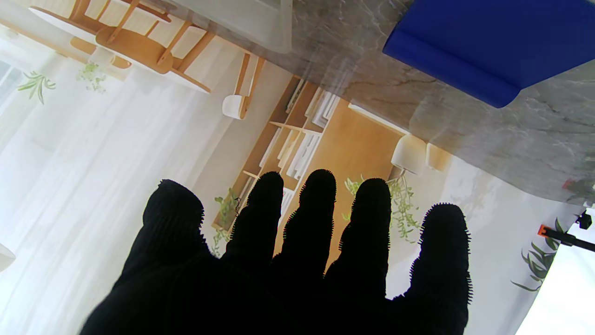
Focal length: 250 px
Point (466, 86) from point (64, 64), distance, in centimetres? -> I'd say 67.5 cm.
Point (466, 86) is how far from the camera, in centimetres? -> Approximately 21.3 cm.
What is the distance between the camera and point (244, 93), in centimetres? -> 51.2 cm, roughly.
